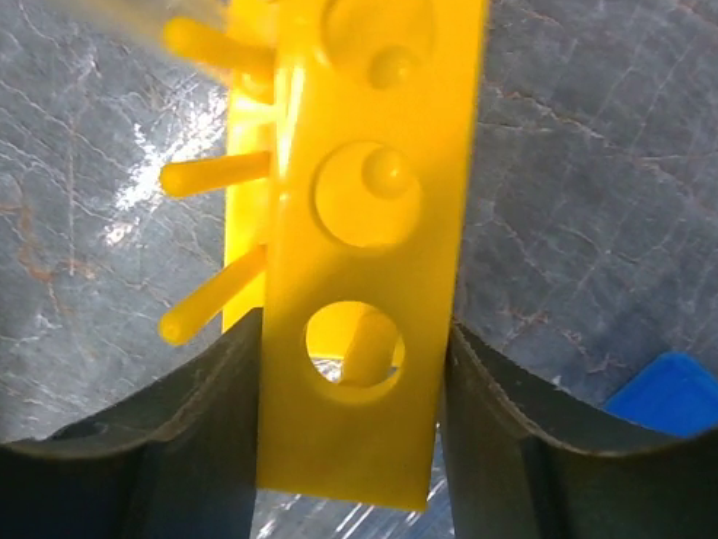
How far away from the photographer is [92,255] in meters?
0.217

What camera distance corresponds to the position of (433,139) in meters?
0.113

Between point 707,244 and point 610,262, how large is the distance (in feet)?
0.108

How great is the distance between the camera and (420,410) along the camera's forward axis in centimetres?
12.3

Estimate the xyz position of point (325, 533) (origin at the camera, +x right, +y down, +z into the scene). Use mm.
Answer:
(-14, 108, 236)

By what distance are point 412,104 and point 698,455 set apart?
0.285 feet

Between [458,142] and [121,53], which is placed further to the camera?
[121,53]

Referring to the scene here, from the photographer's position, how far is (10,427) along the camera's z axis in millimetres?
238

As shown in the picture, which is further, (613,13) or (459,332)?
(613,13)

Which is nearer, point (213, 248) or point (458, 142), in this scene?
point (458, 142)

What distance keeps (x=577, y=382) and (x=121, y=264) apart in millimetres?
177

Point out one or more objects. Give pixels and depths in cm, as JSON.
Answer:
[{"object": "rack", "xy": [369, 185], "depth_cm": 11.6}]

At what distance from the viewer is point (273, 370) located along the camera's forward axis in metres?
0.123

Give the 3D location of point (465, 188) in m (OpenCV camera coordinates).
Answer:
(0.021, -0.016, 0.115)

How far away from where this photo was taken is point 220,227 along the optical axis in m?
0.210

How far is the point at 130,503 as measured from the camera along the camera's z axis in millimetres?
58

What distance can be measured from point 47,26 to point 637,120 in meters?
0.209

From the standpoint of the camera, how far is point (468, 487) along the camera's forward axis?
10.2 cm
